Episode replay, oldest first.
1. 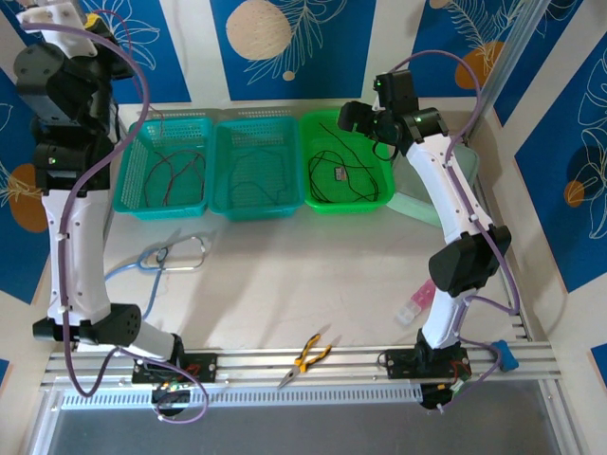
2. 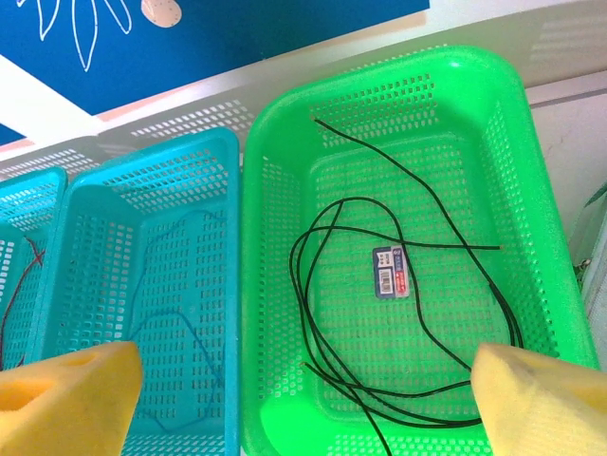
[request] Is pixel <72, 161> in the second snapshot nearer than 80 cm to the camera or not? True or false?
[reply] True
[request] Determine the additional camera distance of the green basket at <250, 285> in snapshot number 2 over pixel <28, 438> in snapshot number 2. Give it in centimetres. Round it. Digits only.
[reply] 29
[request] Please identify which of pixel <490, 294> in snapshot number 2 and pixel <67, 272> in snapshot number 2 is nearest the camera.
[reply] pixel <490, 294> in snapshot number 2
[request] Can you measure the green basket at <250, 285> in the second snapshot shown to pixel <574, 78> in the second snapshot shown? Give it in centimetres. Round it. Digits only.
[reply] 41
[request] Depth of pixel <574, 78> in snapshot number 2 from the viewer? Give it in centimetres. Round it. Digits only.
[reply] 41
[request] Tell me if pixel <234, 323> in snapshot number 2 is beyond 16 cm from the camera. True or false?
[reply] True
